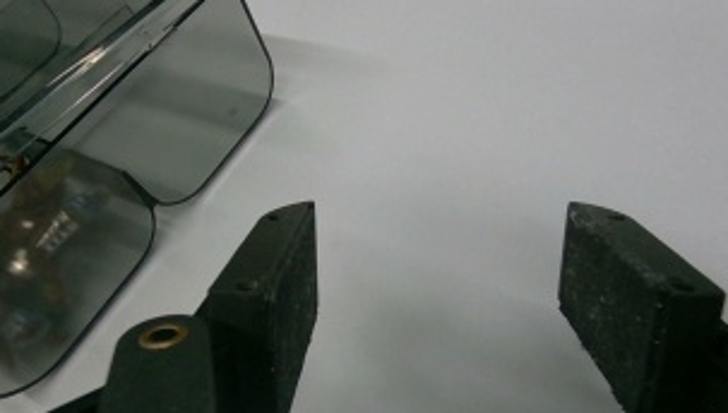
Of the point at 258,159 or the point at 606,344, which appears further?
the point at 258,159

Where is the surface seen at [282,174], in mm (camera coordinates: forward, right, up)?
(161, -25, 10)

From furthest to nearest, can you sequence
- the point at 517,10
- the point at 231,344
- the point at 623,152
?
the point at 517,10 > the point at 623,152 > the point at 231,344

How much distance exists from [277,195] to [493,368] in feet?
0.261

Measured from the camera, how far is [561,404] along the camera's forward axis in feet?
0.339

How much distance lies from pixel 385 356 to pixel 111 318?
0.078m

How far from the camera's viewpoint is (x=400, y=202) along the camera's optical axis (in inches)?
5.65

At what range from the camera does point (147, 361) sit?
2.45 inches

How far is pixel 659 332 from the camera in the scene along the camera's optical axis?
6.4cm

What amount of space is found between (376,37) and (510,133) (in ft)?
0.225

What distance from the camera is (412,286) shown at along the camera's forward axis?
12.7 cm

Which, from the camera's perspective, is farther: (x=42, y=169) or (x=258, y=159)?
(x=258, y=159)

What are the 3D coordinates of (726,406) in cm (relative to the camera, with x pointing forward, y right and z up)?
(6.0, 4.4, -2.4)

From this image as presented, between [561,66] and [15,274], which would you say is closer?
[15,274]

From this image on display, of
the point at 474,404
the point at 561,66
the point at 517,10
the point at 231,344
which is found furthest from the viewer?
the point at 517,10

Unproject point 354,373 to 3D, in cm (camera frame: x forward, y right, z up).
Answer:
(11.8, -0.2, -3.8)

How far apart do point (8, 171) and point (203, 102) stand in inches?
2.08

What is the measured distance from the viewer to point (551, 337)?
0.112m

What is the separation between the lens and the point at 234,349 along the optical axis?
0.231ft

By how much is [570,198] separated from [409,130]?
2.05 inches

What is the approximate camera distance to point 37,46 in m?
0.226

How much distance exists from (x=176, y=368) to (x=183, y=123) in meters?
0.102

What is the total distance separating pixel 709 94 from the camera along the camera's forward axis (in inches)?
5.45
